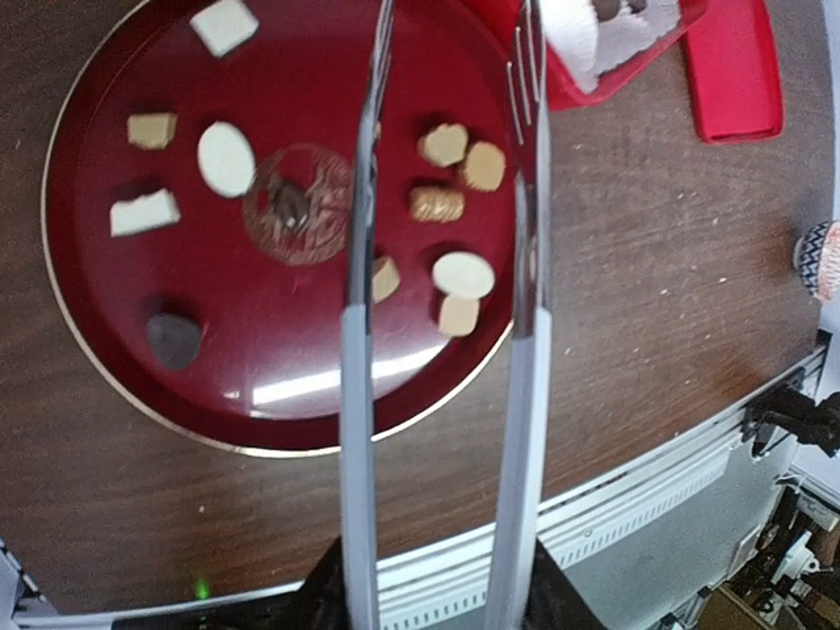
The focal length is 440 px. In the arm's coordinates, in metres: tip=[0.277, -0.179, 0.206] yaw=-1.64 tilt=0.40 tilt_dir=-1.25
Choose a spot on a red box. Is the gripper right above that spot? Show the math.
Red box: at (565, 95)
Spot straight below the gripper: (321, 333)
Gap right in the picture ≈ 0.139 m
Gap up in the picture ≈ 0.147 m
Picture right, in the arm's axes = (cos(yaw), sin(yaw)) = (cos(-1.64), sin(-1.64)) = (-0.069, -0.998)
Picture up, in the arm's axes = (-sin(yaw), cos(yaw)) = (0.998, -0.069)
Move = gap right × picture right + gap up × picture up = 0.139 × (-0.069, -0.998) + 0.147 × (0.998, -0.069) = (0.137, -0.149) m
Goal = tip + move = (0.277, -0.179) + (0.137, -0.149) = (0.414, -0.328) m
Distance to move = √(0.137² + (-0.149)²) = 0.202 m
Lined up (within 0.02 m)? 0.202 ≥ 0.02, so no
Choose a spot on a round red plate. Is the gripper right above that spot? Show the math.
Round red plate: at (257, 393)
Spot straight below the gripper: (321, 333)
Gap right in the picture ≈ -0.046 m
Gap up in the picture ≈ -0.035 m
Picture right, in the arm's axes = (cos(yaw), sin(yaw)) = (cos(-1.64), sin(-1.64)) = (-0.069, -0.998)
Picture up, in the arm's axes = (-sin(yaw), cos(yaw)) = (0.998, -0.069)
Move = gap right × picture right + gap up × picture up = -0.046 × (-0.069, -0.998) + (-0.035) × (0.998, -0.069) = (-0.032, 0.048) m
Goal = tip + move = (0.277, -0.179) + (-0.032, 0.048) = (0.245, -0.131) m
Distance to move = √((-0.032)² + 0.048²) = 0.058 m
Lined up (within 0.02 m)? 0.058 ≥ 0.02, so no
